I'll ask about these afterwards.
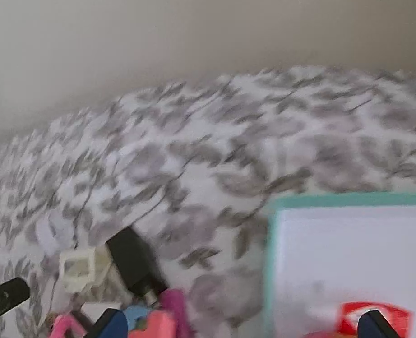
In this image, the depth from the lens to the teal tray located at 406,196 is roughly 178 millimeters.
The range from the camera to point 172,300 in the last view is 198 millimeters.
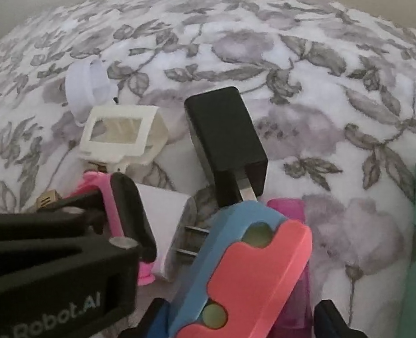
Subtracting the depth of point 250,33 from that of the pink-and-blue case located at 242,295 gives -157 millimeters.
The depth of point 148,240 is 103 millimeters.
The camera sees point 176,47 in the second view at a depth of 253 millimeters.
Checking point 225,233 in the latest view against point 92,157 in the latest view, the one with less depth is point 225,233 in the latest view.
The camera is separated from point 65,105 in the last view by 238 millimeters.
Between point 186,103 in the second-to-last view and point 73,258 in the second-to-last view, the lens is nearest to point 73,258 in the second-to-last view.
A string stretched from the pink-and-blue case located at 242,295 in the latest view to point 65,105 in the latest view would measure 236 millimeters.
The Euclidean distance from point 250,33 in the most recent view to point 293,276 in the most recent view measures 232 millimeters.
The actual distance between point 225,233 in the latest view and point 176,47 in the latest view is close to 212 millimeters.
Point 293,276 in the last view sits 93 millimeters from the camera.
